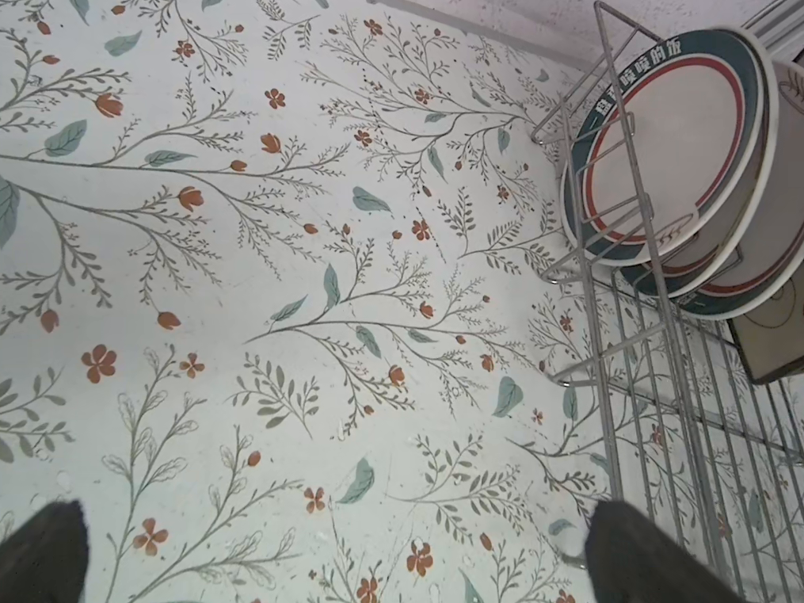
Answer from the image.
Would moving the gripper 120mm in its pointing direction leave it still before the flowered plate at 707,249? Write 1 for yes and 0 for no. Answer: 1
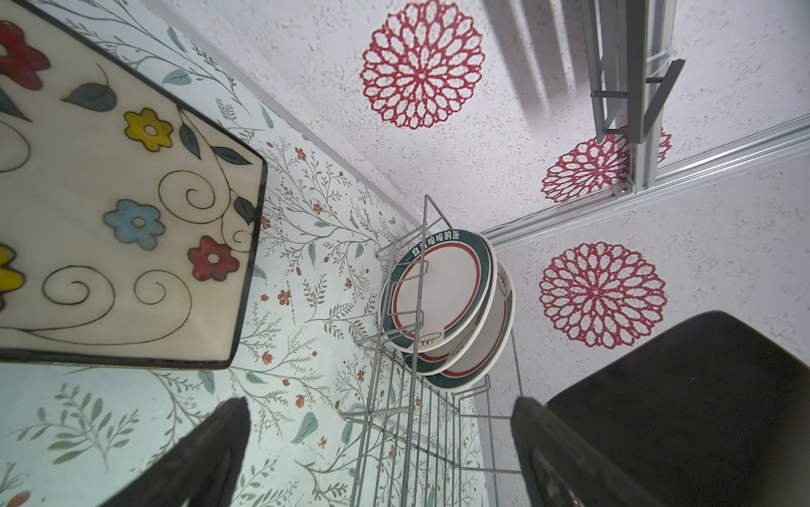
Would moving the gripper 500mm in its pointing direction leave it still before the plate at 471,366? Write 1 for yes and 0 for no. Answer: 0
